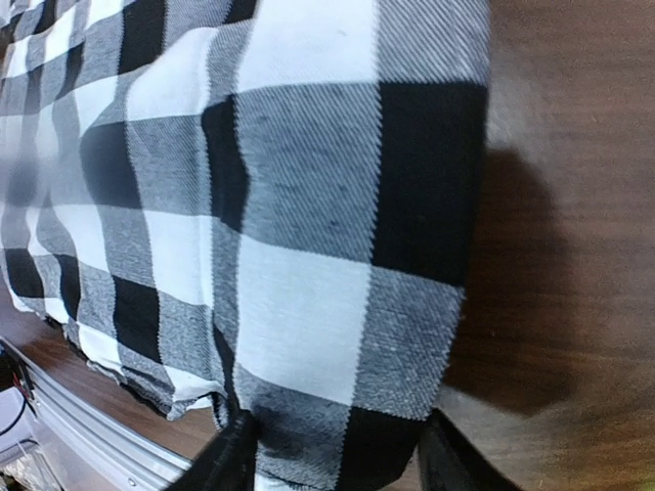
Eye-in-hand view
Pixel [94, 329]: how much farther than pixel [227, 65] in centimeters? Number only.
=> 6.7
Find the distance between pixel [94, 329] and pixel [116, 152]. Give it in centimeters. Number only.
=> 11.1
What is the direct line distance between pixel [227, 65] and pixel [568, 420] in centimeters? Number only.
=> 17.0
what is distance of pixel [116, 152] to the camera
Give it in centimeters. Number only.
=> 12.8
